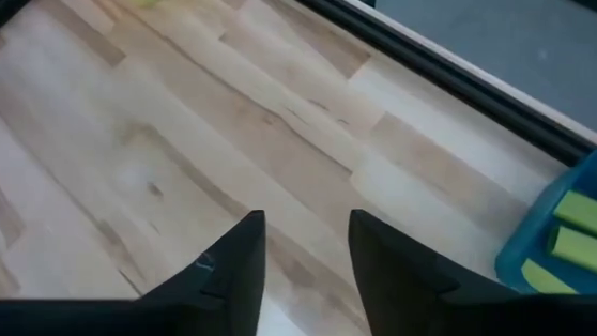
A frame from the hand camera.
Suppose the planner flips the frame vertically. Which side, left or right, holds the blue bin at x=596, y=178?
right
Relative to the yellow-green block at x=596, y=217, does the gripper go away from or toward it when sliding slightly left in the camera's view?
away from
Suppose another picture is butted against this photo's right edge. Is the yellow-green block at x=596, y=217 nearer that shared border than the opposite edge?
yes
